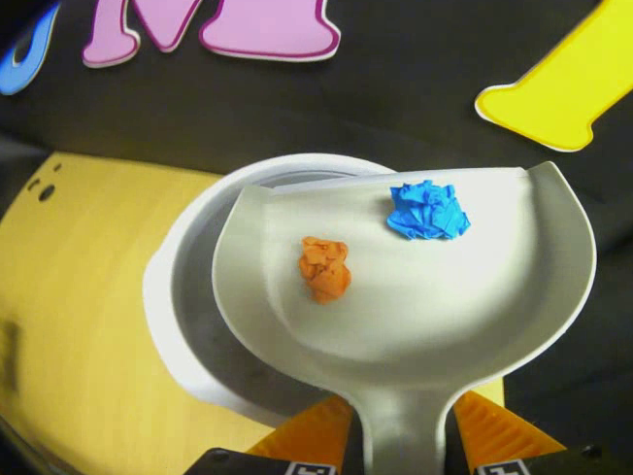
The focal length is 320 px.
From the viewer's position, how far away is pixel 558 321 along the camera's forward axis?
0.331 feet

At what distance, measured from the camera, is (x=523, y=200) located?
0.16 meters

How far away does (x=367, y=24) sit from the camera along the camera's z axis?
20.7 centimetres

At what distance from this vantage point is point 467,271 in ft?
0.51

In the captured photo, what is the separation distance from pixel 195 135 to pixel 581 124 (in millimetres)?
458

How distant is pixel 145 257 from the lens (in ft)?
1.09

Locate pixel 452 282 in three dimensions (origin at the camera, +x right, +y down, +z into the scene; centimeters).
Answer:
(7.4, 2.8, 15.7)

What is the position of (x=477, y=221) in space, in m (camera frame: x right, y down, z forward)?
(0.095, -0.011, 0.167)

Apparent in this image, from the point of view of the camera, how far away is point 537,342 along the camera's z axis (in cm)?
10.1

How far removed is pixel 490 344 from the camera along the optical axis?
0.420 ft

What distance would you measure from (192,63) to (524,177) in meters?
0.34

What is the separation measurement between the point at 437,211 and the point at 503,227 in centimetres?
4.3

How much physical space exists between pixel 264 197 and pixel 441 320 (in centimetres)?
14.8

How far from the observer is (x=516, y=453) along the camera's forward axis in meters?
0.06

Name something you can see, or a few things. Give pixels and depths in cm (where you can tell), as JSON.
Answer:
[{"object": "bin", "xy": [178, 321]}, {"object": "dustpan", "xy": [440, 321], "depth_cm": 14.9}]

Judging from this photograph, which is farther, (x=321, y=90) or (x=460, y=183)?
(x=321, y=90)

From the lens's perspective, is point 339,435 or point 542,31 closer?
point 339,435

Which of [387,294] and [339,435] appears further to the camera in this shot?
[387,294]
